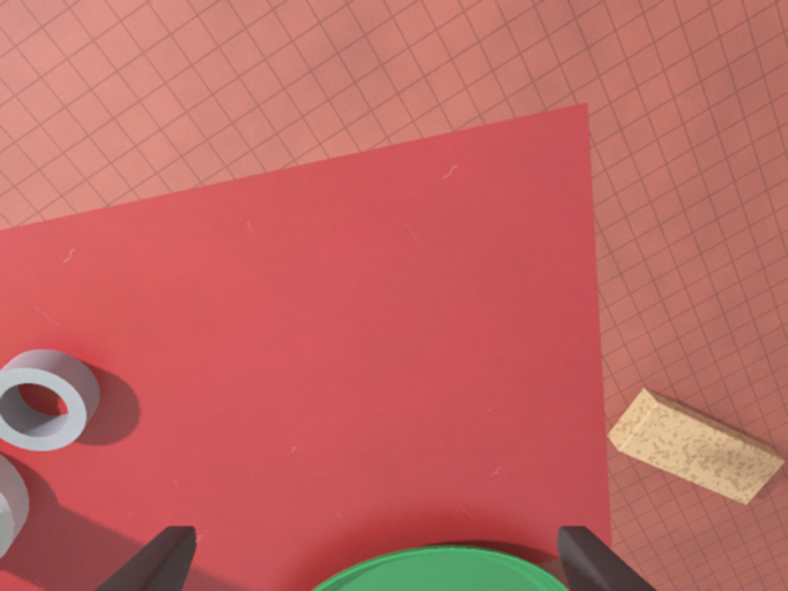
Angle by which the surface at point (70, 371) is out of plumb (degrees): 0°
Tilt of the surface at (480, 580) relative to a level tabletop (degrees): 0°
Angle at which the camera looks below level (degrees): 66°
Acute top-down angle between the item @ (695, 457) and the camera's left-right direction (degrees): 28°
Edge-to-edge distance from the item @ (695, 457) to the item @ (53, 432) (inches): 11.5 inches
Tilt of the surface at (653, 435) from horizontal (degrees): 0°
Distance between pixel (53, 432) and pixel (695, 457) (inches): 14.2 inches
